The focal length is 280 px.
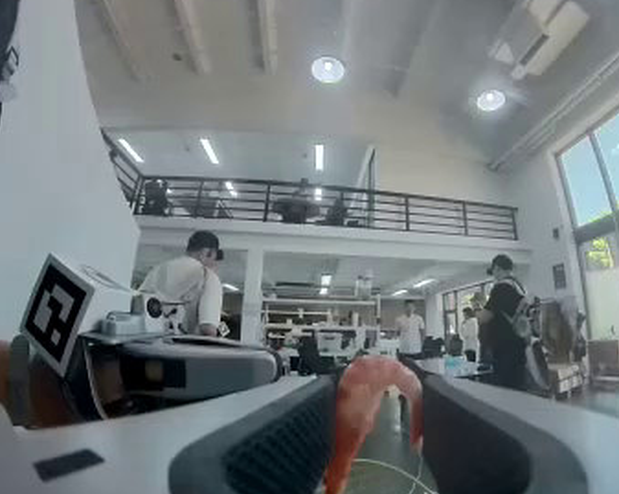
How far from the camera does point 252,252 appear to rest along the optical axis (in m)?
4.795

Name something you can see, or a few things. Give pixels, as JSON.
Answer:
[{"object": "shrimp", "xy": [359, 415]}]

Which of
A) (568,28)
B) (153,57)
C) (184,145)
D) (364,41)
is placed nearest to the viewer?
(568,28)

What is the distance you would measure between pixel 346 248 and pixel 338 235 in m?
0.257

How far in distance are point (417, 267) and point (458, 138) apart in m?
3.107

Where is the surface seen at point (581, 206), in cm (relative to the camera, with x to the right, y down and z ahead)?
(479.7, -75.4, 341.7)

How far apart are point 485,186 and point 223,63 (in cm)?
642.2

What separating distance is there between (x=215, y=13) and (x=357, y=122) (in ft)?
11.650

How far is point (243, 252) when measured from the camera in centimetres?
493.8

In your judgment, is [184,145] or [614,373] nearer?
[614,373]

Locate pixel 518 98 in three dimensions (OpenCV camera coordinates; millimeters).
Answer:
(3770, -2881, 3827)

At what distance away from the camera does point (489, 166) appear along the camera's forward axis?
530.3cm

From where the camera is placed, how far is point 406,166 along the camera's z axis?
17.737 feet

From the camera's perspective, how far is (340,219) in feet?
17.352

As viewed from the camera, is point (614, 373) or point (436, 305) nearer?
point (614, 373)

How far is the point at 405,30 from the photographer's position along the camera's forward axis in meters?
4.046

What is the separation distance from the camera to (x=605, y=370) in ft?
7.948

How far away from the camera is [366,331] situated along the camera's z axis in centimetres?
444.4
